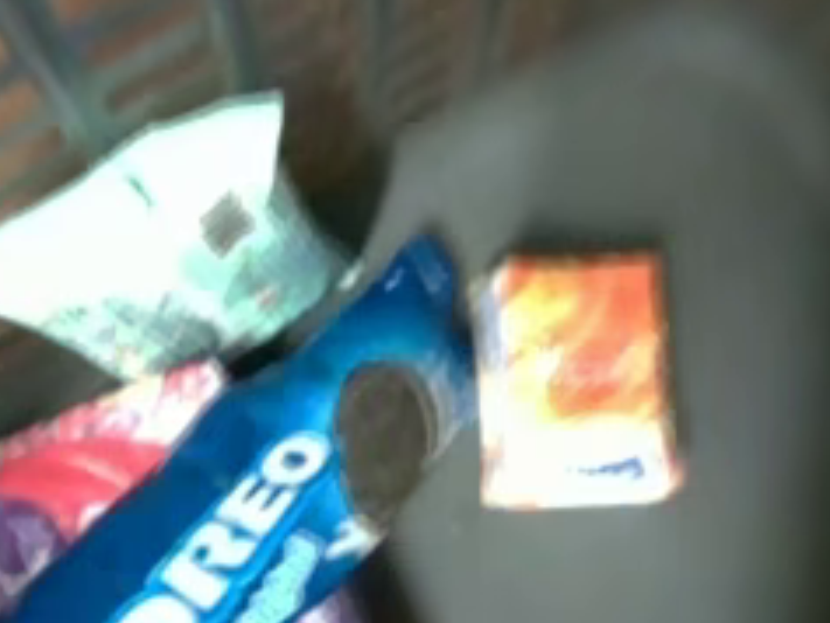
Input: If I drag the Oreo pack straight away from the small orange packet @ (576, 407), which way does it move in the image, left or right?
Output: left
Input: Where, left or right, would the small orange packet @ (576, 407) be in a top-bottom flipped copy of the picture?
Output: right
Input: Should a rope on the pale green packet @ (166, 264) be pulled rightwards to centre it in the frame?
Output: yes
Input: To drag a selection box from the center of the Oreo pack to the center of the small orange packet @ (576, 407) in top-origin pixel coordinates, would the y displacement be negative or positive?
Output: negative
